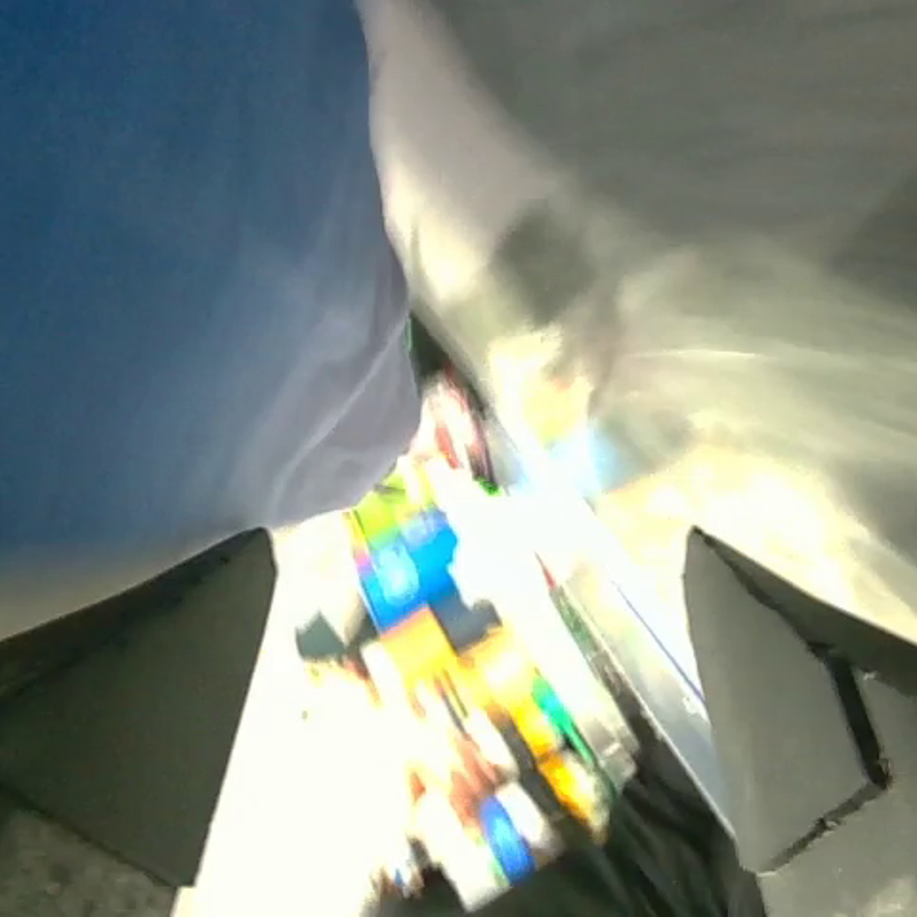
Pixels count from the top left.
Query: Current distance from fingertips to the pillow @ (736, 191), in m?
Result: 0.080
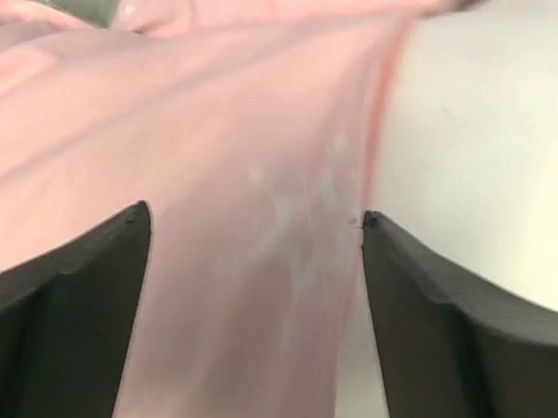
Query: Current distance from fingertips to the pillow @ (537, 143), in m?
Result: 0.143
